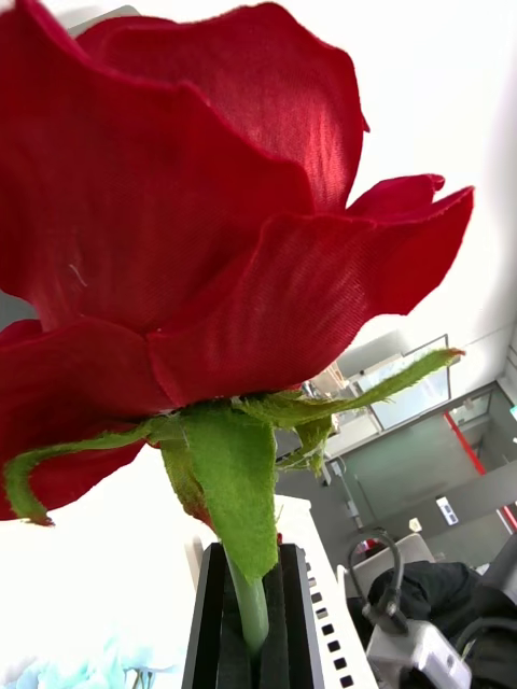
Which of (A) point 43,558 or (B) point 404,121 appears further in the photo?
(B) point 404,121

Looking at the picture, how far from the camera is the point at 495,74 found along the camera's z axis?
205.7 centimetres

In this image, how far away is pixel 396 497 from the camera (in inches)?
202.26

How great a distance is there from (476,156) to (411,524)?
416.0 cm

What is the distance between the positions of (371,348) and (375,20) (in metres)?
2.58

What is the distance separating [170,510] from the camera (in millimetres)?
595

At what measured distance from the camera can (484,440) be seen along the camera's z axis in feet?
16.94

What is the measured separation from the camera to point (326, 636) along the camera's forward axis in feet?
2.31

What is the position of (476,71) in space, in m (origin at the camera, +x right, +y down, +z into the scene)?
(1.058, -1.315, 2.005)

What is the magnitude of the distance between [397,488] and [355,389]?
1982mm

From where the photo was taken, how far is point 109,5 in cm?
133.1

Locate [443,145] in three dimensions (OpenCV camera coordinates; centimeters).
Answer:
(102.5, -109.4, 229.5)

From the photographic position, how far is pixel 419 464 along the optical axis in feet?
16.96

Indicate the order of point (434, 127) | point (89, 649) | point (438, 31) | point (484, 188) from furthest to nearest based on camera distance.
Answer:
1. point (484, 188)
2. point (434, 127)
3. point (438, 31)
4. point (89, 649)

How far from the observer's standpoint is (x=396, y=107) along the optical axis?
6.606 feet

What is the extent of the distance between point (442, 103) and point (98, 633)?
2.49 m

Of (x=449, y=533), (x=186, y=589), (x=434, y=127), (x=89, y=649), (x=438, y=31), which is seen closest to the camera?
(x=89, y=649)

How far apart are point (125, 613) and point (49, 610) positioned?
9.8 cm

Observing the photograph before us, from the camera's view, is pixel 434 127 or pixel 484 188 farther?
pixel 484 188

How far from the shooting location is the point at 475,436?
5200 millimetres

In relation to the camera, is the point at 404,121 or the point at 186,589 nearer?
the point at 186,589

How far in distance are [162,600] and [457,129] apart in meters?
2.57

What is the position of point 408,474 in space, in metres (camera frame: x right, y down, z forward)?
(1.877, 1.596, 5.177)
